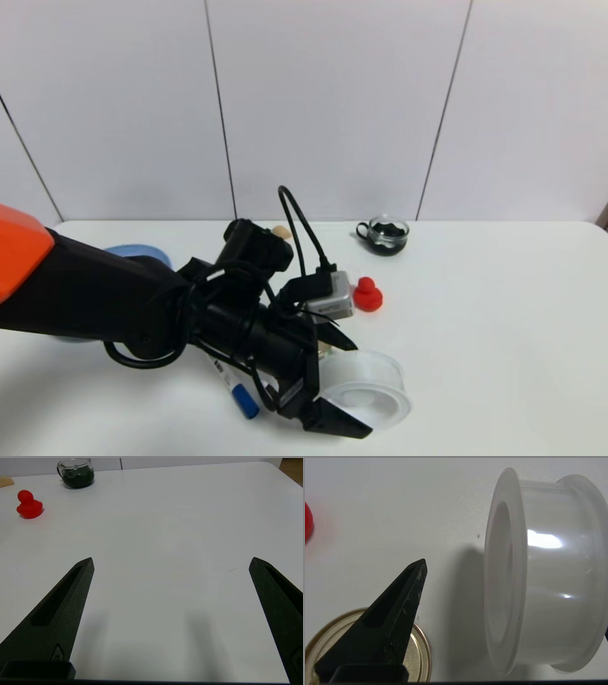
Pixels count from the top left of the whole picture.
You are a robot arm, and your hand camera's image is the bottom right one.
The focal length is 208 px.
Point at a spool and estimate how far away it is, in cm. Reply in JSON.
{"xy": [550, 571], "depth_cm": 7.4}
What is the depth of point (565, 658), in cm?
8.9
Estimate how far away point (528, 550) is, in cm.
7.3
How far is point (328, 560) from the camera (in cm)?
15.8
